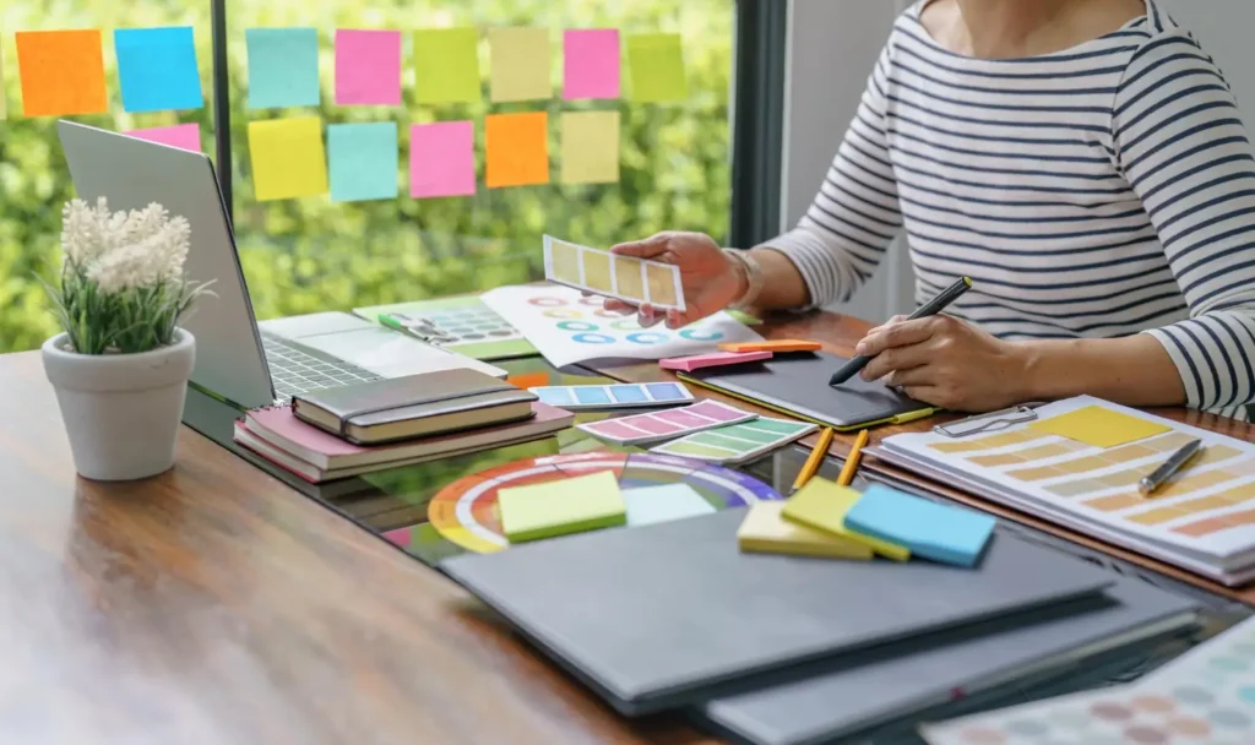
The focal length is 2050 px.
The distance between the lens and the spot at pixel 289,188 is 6.2 feet.
The camera sees the laptop at a depth of 4.4 feet.
Straight-line distance, the color palette card seen at 666,424 to the hardcover notebook seen at 413,406: 0.5 feet.
Between the gray folder seen at 737,604 and the hardcover notebook seen at 413,406, the object deeper in the scene is the hardcover notebook.
The estimated depth of the spot at pixel 997,599 from the camera is 3.4 feet.
The blue sticky note seen at 922,526 has a depth from the camera of 3.5 feet.
The gray folder seen at 737,604 lies at a distance from the spot at pixel 997,599 of about 0.4 feet.
